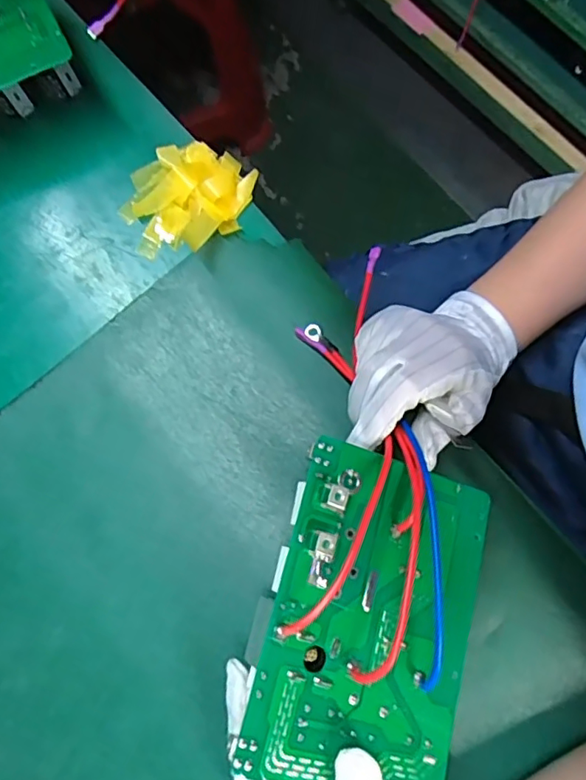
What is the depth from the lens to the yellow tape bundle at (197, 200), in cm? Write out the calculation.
Edge pixels: (127, 202), (251, 202)
Real span across the line of sight ≈ 8.8 cm
Apparent span = 251 - 127 = 124 px
Focal length ≈ 550 px
Distance from the camera = focal length · real span / apparent span = 550 · 8.8 / 124 = 39.0 cm
